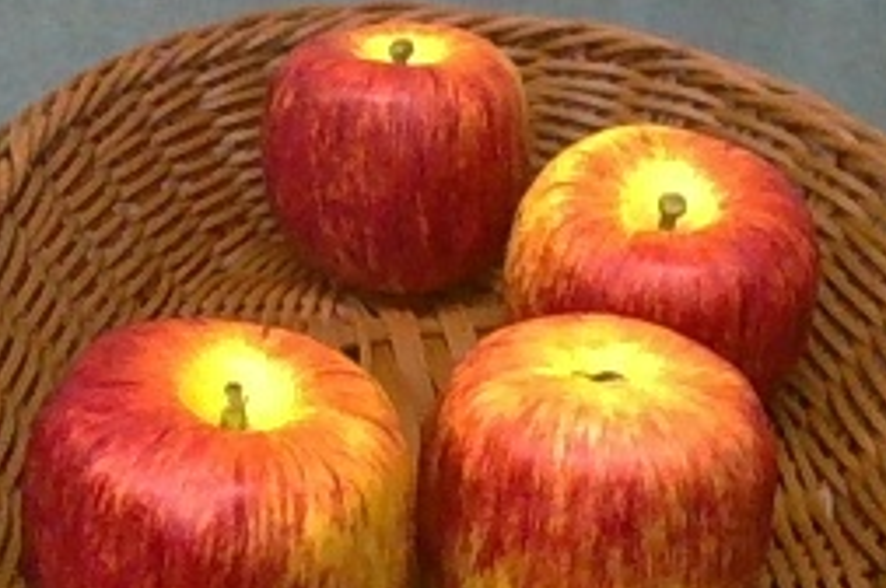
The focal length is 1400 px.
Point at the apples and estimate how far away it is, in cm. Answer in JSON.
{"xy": [222, 523], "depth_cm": 21.6}
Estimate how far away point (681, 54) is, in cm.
39.7
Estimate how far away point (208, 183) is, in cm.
39.6
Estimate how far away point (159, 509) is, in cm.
21.9
